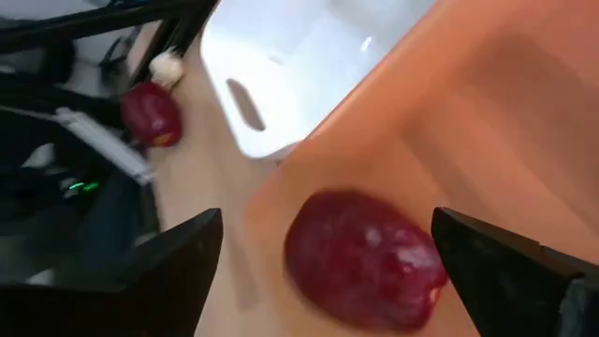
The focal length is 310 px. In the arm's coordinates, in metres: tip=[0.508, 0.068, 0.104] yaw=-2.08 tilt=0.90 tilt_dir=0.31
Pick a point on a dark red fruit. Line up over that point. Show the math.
Dark red fruit: at (372, 271)
Spot straight below the gripper: (419, 225)
Offset right in the image ≈ -0.021 m
Offset up in the image ≈ -0.024 m
Image right, in the arm's axes = (cos(yaw), sin(yaw)) = (cos(-2.08), sin(-2.08)) = (-0.487, -0.873)
Image up, in the arm's axes = (-sin(yaw), cos(yaw)) = (0.873, -0.487)
Move = offset right × image right + offset up × image up = -0.021 × (-0.487, -0.873) + (-0.024) × (0.873, -0.487) = (-0.011, 0.030) m
New position = tip + move = (0.508, 0.068) + (-0.011, 0.030) = (0.497, 0.098) m
Length of the move = √((-0.011)² + 0.030²) = 0.032 m
Lined up to begin with (within 0.02 m)? 0.032 ≥ 0.02, so no
